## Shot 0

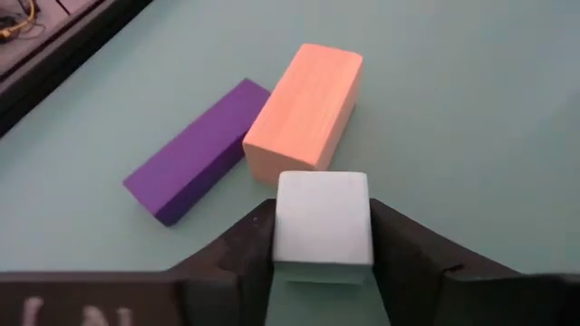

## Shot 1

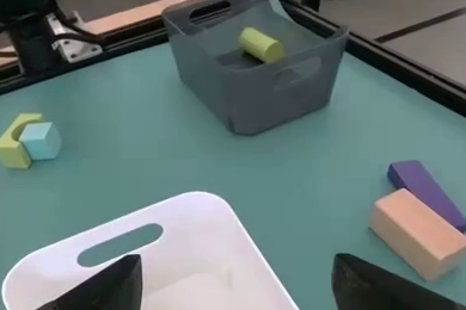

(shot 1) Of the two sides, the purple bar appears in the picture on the right.
